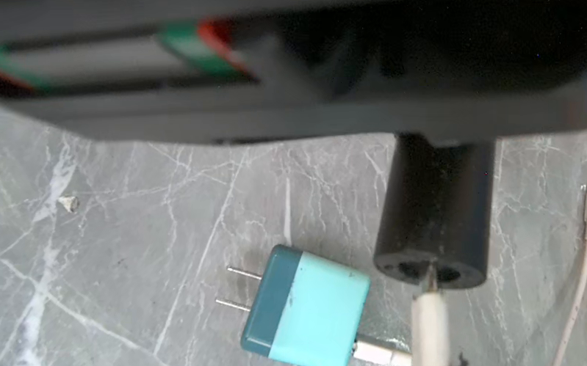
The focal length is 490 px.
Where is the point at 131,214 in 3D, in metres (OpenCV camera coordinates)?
(-0.067, 0.011, 0.252)

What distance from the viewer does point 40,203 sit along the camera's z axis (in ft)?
0.827

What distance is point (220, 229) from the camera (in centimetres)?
25.2

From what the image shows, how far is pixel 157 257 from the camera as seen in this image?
249 millimetres

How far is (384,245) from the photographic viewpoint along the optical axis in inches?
4.25

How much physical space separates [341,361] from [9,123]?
0.568ft

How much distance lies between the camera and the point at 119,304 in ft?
0.805

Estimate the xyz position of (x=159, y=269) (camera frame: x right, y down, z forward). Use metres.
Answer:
(-0.054, 0.034, 0.248)

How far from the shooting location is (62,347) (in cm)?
24.2

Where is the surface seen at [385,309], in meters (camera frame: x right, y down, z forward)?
(0.046, 0.058, 0.246)

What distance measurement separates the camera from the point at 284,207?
0.254m

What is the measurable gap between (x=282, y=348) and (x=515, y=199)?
0.141 metres

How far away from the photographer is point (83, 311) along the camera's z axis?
245 millimetres

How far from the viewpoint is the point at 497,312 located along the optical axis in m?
0.246

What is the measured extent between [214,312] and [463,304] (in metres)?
0.118

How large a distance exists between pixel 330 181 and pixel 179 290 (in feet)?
0.262
